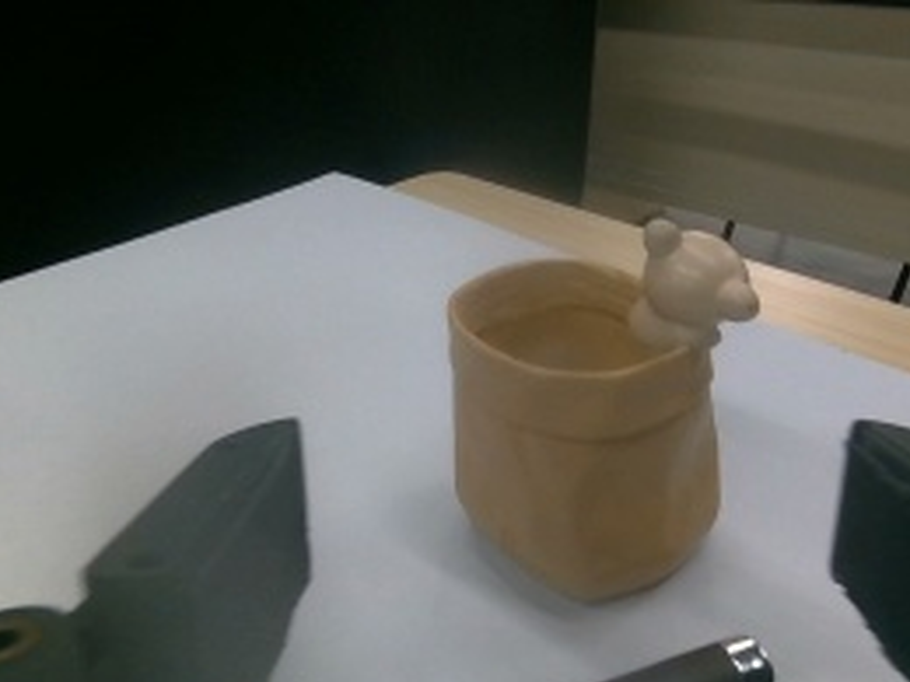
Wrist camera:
In the real world, how long is the tan cup @ <582, 417>? Reply in plain English. End to end, the tan cup @ <582, 417> spans about 10.6 cm.
Is the tan cup @ <582, 417> small enough across to fit a 4 cm opening? No
